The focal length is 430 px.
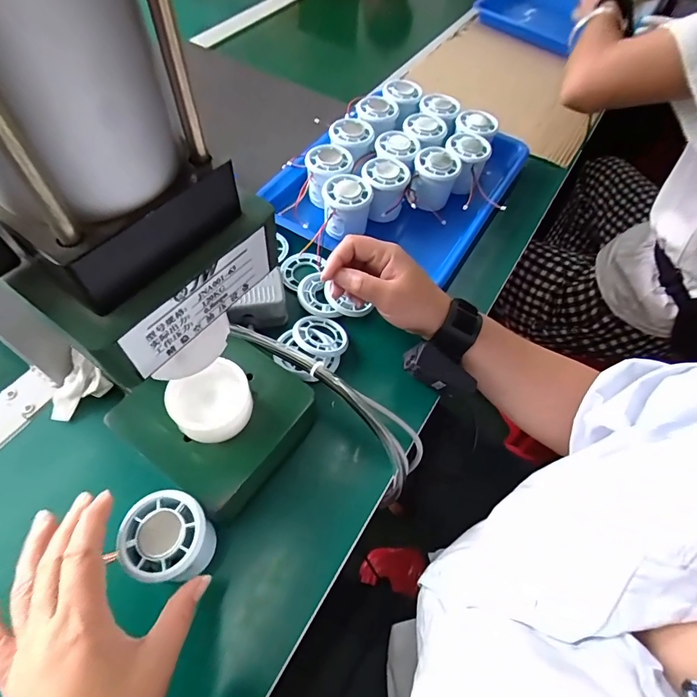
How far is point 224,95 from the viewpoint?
0.796 metres

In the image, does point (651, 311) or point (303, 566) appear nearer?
point (303, 566)

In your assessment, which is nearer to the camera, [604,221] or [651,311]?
[651,311]

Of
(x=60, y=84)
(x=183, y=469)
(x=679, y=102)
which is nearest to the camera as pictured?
(x=60, y=84)

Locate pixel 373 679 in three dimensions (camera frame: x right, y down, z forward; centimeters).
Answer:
(2.7, 36.5, 46.9)

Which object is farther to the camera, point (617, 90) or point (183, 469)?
point (617, 90)

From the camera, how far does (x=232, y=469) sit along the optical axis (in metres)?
0.326

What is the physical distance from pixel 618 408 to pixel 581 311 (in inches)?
20.08

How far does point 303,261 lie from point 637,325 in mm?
614

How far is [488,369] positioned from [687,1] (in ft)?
7.812

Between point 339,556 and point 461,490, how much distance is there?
0.263m

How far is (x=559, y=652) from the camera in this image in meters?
0.218

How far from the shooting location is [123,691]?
21.9cm

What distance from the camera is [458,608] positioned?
1.029ft

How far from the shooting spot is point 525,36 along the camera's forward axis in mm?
889

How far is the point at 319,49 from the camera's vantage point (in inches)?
36.47

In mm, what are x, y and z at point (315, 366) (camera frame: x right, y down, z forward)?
(-29, 16, 371)

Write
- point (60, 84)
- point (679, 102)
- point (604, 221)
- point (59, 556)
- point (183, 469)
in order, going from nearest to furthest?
point (60, 84) → point (59, 556) → point (183, 469) → point (679, 102) → point (604, 221)

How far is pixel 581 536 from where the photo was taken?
0.907 feet

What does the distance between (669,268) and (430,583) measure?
644mm

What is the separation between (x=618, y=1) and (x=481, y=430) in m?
0.644

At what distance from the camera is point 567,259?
85.3cm

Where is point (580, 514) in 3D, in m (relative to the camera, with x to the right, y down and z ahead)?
(0.161, 0.115, 0.296)
